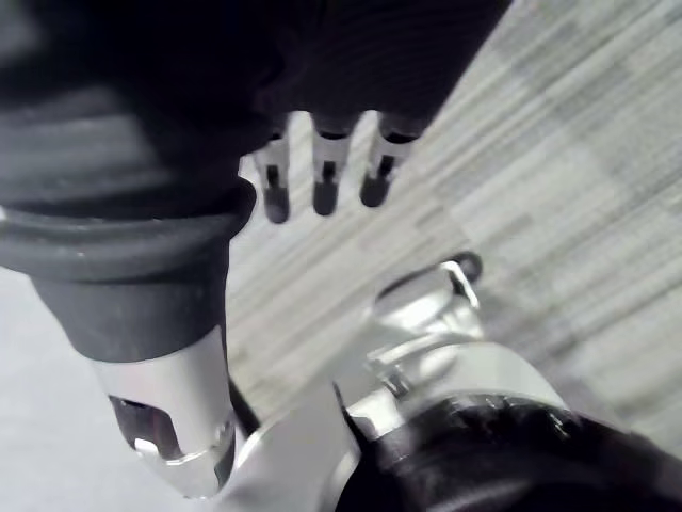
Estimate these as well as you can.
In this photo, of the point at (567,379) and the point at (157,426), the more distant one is the point at (567,379).
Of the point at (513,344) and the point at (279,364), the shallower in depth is the point at (513,344).
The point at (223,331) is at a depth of 7.2cm.
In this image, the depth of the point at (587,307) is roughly 46.0cm.
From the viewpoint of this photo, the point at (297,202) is 61.2cm away.
